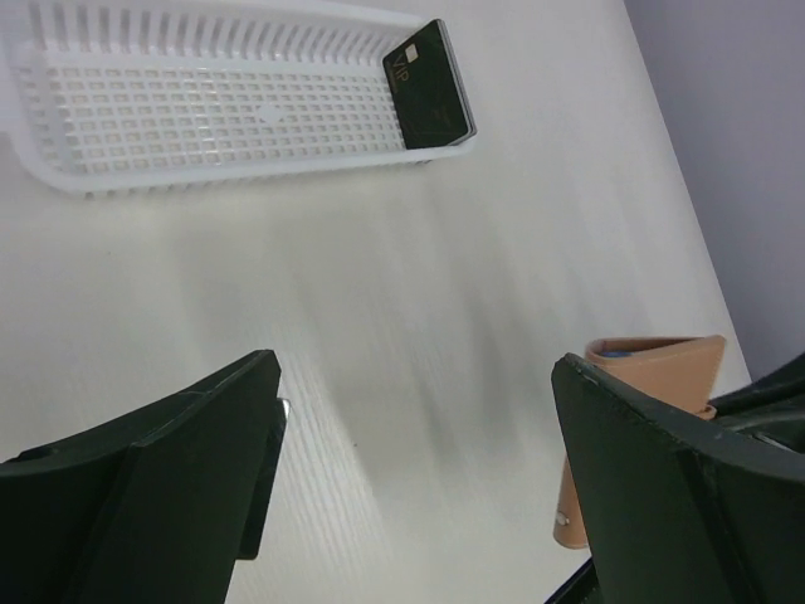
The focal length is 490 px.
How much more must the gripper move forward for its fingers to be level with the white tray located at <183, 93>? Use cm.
19 cm from the fingertips.

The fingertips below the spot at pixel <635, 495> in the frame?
No.

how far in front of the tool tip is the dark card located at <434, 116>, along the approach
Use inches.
Looks like 10 in.

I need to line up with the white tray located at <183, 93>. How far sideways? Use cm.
About 13 cm to the left, I think.

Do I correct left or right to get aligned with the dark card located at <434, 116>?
For the dark card located at <434, 116>, it's right.

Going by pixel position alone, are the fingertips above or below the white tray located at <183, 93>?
The fingertips appear below the white tray located at <183, 93> in the frame.

